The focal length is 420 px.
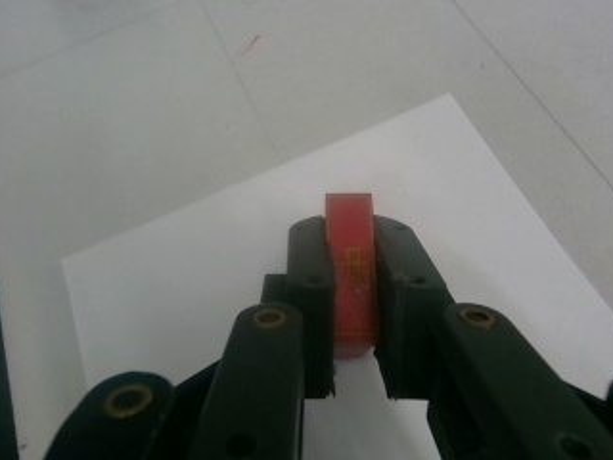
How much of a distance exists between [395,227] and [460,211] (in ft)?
0.137

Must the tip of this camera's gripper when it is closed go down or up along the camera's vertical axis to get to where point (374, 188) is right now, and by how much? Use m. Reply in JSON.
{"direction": "up", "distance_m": 0.022}

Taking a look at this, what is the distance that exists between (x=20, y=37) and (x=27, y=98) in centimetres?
3.6

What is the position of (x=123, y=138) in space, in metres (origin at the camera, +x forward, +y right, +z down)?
(0.158, -0.070, -0.035)

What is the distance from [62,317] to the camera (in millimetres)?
135

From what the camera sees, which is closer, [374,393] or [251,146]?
[374,393]

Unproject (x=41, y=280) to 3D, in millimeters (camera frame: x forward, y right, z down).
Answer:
(141, -90, 17)

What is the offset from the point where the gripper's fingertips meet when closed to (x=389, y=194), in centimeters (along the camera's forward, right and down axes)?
(2.5, 1.8, -2.0)

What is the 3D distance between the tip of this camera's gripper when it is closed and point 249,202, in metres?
0.045

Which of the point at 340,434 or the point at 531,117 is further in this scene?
the point at 531,117

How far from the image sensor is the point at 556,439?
0.153ft

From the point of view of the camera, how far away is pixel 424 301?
0.248ft

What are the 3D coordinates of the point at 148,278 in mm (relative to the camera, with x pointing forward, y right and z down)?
(136, -52, 16)

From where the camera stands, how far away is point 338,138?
0.484 ft

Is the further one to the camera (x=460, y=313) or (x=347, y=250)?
(x=347, y=250)

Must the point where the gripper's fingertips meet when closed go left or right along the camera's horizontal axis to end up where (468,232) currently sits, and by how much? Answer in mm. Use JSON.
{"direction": "right", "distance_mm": 41}

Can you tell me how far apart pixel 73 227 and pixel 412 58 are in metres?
0.139

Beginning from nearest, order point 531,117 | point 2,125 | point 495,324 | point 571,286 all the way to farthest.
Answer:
point 495,324
point 571,286
point 531,117
point 2,125

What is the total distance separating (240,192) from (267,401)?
0.098 metres

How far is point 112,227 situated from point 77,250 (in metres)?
0.014

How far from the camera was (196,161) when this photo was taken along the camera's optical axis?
151 mm

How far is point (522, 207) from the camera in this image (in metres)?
0.131

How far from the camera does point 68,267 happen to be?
14.1 centimetres

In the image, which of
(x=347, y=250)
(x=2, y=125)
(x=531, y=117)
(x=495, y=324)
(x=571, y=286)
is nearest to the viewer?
(x=495, y=324)

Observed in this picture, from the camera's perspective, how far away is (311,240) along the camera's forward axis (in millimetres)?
97

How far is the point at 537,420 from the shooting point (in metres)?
0.049

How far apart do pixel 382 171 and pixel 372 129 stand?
17 mm
